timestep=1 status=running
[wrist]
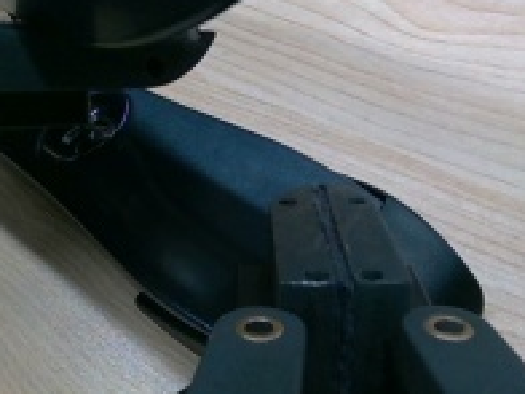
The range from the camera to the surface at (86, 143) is 6 in.
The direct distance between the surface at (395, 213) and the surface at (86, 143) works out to 3 in.
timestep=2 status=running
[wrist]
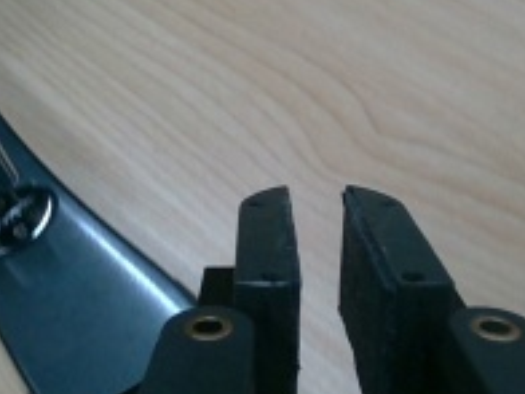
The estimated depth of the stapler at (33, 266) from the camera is 7 in.
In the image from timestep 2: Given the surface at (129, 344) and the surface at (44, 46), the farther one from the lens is the surface at (44, 46).
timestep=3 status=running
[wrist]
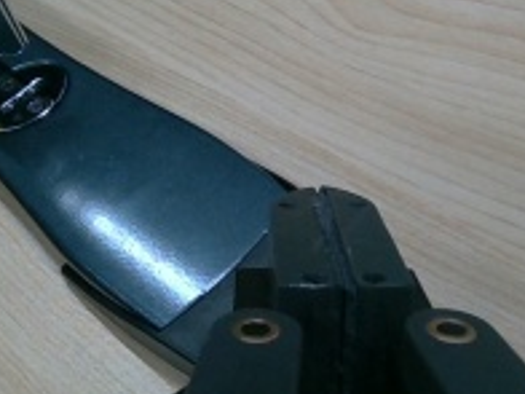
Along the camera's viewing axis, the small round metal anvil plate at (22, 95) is 6 in out.
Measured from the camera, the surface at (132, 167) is 6 in away.
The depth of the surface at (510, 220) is 6 in.
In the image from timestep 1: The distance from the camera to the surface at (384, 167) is 6 in.
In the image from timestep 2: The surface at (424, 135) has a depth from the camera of 8 in.
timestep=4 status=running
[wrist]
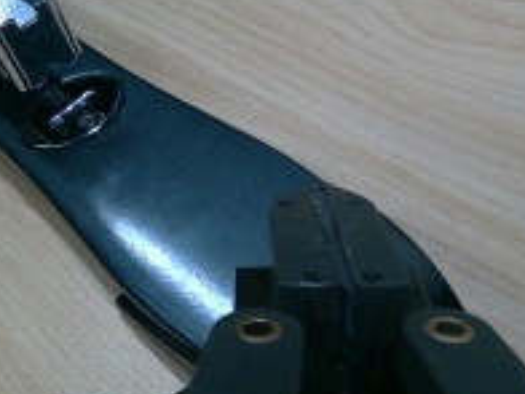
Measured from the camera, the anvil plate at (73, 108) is 6 in away.
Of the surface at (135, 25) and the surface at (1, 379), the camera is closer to the surface at (1, 379).
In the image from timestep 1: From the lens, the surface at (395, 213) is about 4 in away.
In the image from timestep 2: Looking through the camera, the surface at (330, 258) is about 7 in away.
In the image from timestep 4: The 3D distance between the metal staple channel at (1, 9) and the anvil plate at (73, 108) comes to 1 in.
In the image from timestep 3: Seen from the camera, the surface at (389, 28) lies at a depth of 7 in.
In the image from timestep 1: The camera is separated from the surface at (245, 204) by 5 in.
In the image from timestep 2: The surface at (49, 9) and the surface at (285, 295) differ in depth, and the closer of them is the surface at (285, 295).
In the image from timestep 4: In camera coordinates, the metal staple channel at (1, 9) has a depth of 5 in.
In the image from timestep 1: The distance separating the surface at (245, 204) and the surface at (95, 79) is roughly 2 in.
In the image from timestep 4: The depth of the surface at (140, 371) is 5 in.
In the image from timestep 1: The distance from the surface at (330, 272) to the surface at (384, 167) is 3 in.
